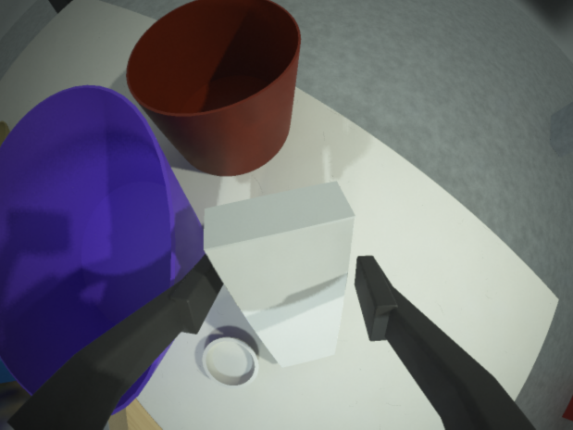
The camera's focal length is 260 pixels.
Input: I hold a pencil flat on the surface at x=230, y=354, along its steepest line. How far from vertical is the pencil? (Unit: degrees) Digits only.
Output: 90
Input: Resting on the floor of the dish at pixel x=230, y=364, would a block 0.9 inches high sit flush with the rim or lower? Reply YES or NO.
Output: NO
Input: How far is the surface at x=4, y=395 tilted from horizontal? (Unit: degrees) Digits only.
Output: 90
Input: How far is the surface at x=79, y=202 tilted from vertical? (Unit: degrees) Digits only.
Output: 10
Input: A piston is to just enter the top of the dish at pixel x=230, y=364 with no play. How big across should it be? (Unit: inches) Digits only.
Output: 1.8
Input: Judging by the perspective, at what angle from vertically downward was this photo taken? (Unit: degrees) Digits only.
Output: 10
